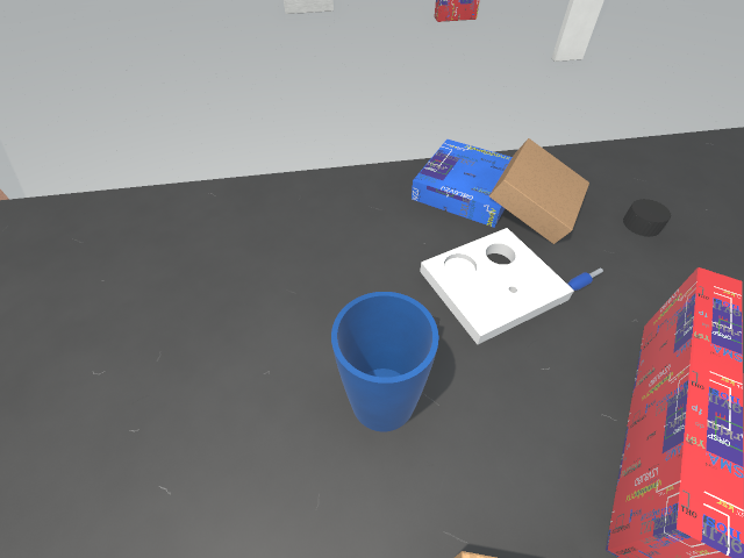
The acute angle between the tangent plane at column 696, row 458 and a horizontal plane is 0°.
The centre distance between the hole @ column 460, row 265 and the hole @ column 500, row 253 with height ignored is 3.9 centimeters.
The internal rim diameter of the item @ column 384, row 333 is 5.1 centimeters.
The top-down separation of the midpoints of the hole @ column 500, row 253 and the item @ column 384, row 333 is 16.3 centimeters.
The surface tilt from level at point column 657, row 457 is 90°.
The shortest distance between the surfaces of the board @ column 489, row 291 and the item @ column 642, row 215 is 11.2 centimeters.
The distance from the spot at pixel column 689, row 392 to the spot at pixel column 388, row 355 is 16.6 centimeters.
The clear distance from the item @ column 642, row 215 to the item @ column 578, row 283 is 7.1 centimeters.
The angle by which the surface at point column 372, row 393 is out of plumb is 3°.
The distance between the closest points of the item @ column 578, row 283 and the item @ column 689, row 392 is 5.0 centimeters.
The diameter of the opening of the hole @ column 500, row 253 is 2.5 centimeters.
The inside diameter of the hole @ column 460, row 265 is 2.8 centimeters.
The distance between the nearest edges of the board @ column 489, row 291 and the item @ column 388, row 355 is 6.1 centimeters.
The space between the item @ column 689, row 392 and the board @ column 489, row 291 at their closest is 5.7 centimeters.
